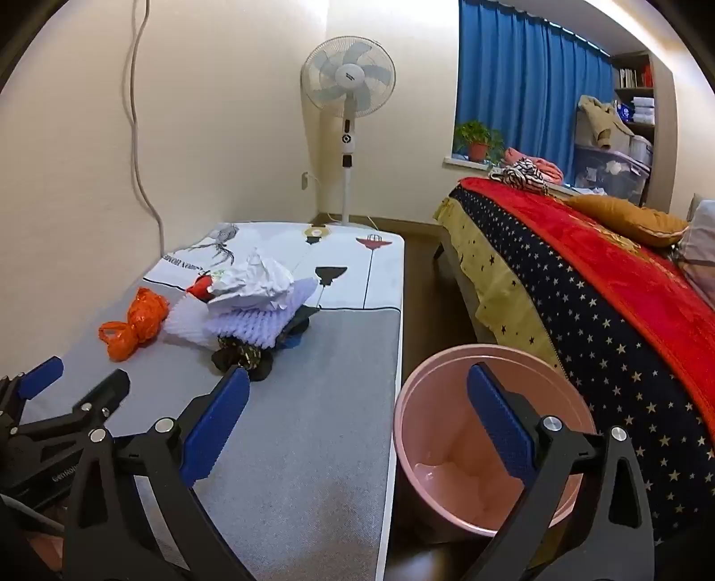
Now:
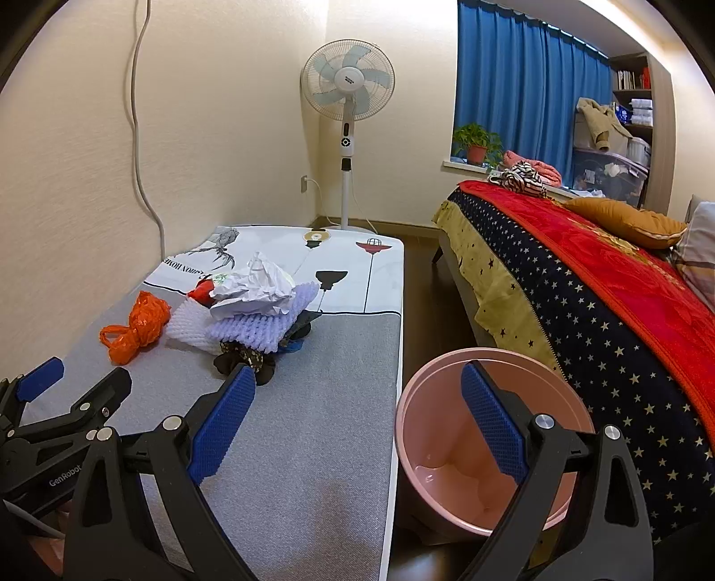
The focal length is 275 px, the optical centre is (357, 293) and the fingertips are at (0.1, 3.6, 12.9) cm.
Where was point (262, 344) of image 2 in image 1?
[259, 339]
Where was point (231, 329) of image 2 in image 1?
[228, 324]
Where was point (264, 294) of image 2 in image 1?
[261, 289]
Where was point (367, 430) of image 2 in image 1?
[365, 428]
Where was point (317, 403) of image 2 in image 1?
[315, 400]
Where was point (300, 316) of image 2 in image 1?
[298, 311]
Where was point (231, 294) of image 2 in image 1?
[229, 289]
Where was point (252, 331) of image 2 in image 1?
[249, 326]
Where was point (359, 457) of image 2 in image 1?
[357, 455]
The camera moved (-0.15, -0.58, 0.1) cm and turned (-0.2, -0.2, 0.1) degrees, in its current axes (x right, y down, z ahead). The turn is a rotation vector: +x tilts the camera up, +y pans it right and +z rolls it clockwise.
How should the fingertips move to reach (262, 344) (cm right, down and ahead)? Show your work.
Same point in image 1: (259, 339)
Lens distortion: small
Without the rotation = (259, 339) rotated by (0.2, 0.2, -0.1) degrees = (260, 338)
Disparity in y = 338 - 344 = -6 px, too small to triangulate
Depth ≈ 23.9 cm
Right of the camera ≈ -8.7 cm
Down from the camera ≈ 4.6 cm
From the fingertips = (right, down, depth) - fingertips = (-8.7, 4.6, 23.9) - (0.1, 3.6, 12.9) = (-8.8, 1.0, 11.0) cm
Between the fingers? no
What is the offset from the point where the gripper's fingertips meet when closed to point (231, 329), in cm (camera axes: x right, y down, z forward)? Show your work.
Same point in image 1: (228, 324)
Lens distortion: small
Without the rotation = (228, 324) rotated by (0.2, 0.2, -0.1) degrees = (229, 323)
Disparity in y = 323 - 329 = -6 px, too small to triangulate
Depth ≈ 25.3 cm
Right of the camera ≈ -12.6 cm
Down from the camera ≈ 3.6 cm
From the fingertips = (right, down, depth) - fingertips = (-12.6, 3.6, 25.3) - (0.1, 3.6, 12.9) = (-12.7, 0.0, 12.4) cm
Between the fingers? no
